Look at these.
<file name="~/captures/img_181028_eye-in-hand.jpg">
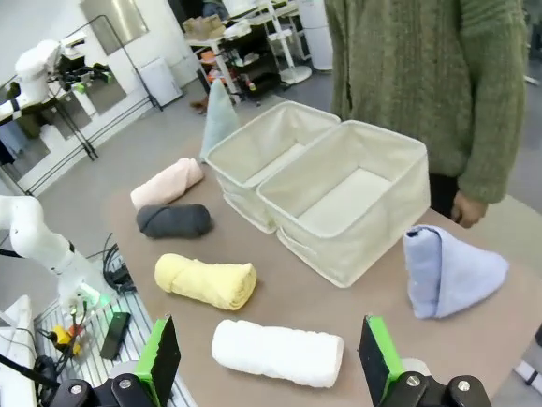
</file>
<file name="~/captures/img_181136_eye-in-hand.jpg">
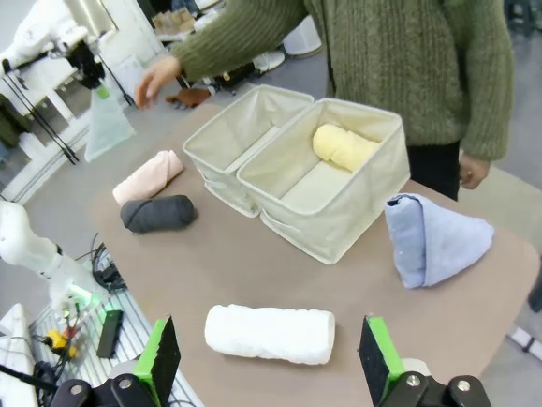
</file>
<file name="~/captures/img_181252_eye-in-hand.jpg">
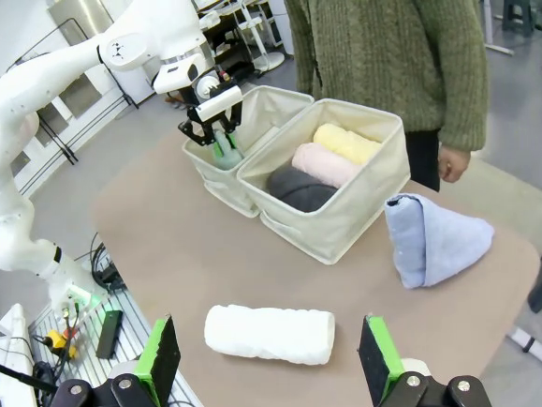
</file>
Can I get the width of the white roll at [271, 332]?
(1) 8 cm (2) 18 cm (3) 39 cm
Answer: 1
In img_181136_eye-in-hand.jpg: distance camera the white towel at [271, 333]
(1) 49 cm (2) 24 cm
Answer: 1
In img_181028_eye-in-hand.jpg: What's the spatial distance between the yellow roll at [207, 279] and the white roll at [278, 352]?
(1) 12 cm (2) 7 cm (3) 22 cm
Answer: 3
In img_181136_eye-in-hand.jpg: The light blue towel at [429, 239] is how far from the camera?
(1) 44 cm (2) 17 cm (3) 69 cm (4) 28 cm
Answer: 1
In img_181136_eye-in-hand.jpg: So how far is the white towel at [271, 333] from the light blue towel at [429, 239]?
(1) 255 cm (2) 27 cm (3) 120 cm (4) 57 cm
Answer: 2
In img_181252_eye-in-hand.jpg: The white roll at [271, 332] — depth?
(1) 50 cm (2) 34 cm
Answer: 1
